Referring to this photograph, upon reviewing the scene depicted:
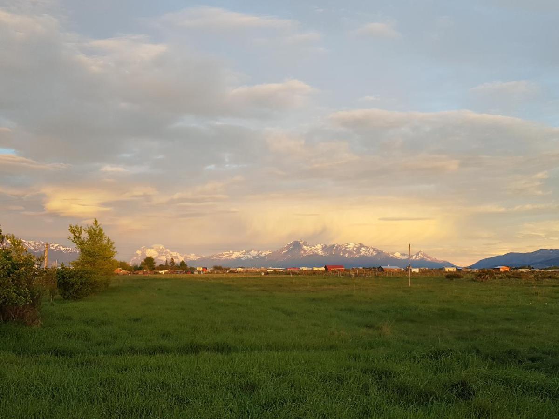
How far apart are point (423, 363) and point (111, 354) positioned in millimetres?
8528

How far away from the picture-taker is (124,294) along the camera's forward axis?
108ft

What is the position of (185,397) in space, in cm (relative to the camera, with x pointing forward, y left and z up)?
(707, 167, -335)

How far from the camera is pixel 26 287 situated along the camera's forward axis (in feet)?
48.8

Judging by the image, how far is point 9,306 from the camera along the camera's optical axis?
14203 millimetres

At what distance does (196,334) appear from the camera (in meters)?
14.5

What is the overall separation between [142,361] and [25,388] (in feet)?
9.26

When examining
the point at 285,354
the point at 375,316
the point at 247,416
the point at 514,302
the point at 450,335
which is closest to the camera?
the point at 247,416

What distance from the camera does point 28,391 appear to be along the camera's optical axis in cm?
722

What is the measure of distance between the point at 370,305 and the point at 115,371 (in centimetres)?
1930

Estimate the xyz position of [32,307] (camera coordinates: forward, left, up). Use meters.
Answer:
(15.15, 9.43, -3.75)

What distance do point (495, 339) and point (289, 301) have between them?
51.1 feet

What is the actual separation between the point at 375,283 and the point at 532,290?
18.6 m

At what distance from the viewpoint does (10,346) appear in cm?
1155

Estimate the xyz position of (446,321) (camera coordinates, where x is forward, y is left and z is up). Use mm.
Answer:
(19875, -8374, -5618)

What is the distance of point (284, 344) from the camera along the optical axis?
511 inches

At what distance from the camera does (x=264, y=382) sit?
26.5ft

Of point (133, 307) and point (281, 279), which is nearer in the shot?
point (133, 307)

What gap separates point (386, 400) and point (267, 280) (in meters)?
61.8

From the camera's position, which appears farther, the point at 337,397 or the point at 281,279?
the point at 281,279

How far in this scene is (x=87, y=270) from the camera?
30547 mm

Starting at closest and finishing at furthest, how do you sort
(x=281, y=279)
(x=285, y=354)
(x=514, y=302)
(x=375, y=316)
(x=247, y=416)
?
(x=247, y=416), (x=285, y=354), (x=375, y=316), (x=514, y=302), (x=281, y=279)

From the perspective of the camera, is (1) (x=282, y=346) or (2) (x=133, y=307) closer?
(1) (x=282, y=346)
